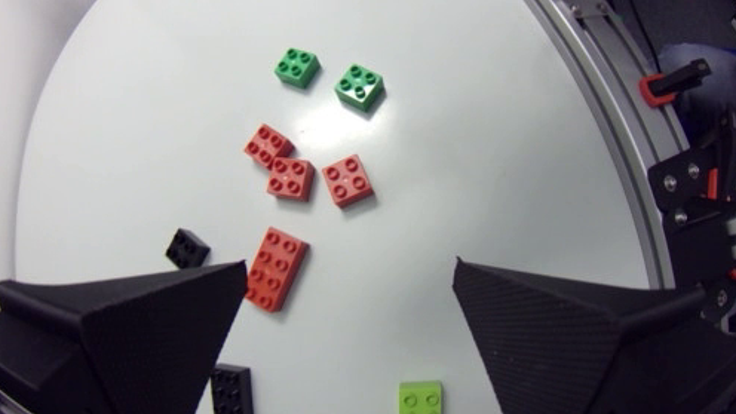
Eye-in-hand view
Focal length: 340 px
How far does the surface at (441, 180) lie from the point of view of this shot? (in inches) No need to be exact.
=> Roughly 11 in.
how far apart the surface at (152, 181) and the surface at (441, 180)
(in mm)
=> ~298 mm
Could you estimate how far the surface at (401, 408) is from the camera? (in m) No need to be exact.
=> 0.22 m from the camera.
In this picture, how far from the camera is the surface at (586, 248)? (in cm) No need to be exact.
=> 24 cm, roughly.
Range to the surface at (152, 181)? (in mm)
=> I'd say 314 mm.
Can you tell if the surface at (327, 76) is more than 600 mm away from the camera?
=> Nope
